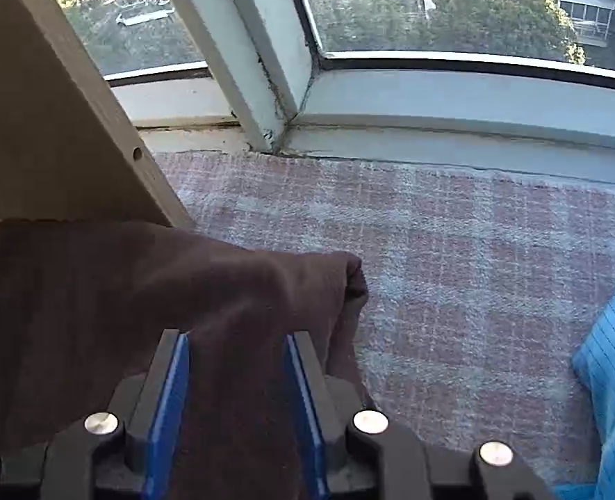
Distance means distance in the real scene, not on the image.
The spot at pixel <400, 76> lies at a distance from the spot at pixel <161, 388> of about 22 cm.
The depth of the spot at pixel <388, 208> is 22 cm.
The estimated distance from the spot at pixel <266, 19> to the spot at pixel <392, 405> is 19 cm.
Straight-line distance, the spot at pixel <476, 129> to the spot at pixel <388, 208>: 7 cm.
